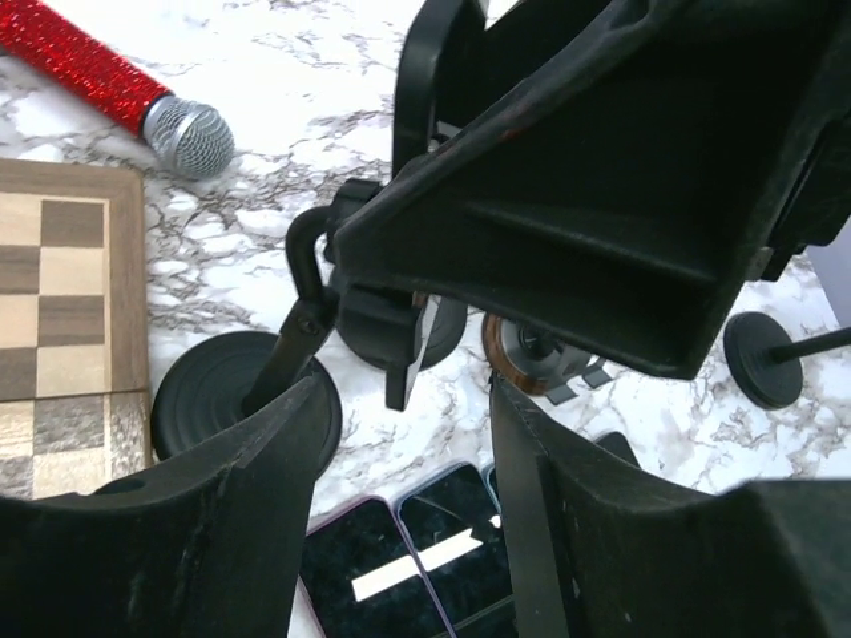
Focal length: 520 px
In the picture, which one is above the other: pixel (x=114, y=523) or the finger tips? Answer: the finger tips
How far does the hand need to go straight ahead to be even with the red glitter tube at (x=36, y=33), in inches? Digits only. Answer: 10.5
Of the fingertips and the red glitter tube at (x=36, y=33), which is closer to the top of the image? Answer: the red glitter tube at (x=36, y=33)
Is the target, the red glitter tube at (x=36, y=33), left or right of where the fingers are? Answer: left
